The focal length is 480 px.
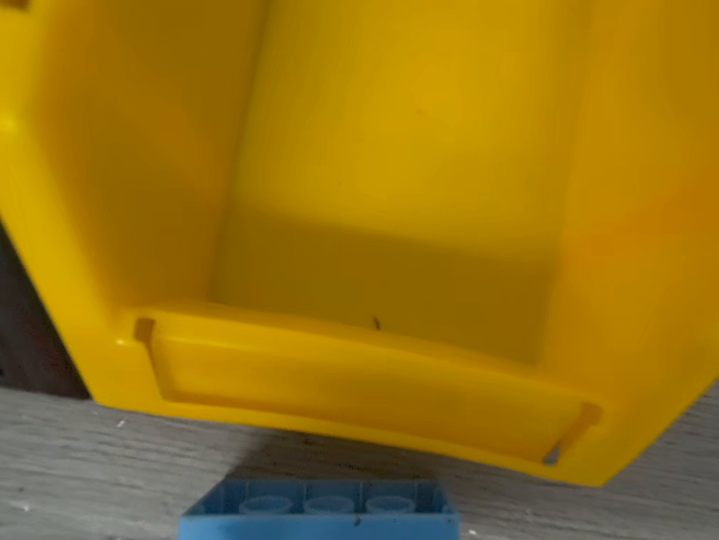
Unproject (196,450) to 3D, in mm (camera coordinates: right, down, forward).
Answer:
(-45, 48, 140)

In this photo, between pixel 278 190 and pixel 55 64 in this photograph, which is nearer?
pixel 55 64

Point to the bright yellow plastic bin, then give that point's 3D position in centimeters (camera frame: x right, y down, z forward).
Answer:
(364,379), at (0.2, 2.1, 9.8)

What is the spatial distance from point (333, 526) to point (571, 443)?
58 millimetres

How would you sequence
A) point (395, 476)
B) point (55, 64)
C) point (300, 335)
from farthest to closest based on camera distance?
point (395, 476)
point (300, 335)
point (55, 64)

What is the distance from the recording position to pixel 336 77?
0.500ft

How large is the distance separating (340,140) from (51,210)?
8.6 cm

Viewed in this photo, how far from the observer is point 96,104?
84mm

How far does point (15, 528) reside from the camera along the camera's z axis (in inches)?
5.54

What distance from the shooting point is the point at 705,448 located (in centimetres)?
13.2

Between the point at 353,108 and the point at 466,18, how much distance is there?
4.5cm

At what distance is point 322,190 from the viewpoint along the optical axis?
14.7cm

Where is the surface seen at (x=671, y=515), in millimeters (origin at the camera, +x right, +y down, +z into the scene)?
(97, 71, 129)

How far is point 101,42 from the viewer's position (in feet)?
0.275

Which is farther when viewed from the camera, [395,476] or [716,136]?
[395,476]

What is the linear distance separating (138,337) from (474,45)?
0.405ft

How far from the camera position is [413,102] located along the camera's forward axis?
5.93 inches

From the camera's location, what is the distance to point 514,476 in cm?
13.3
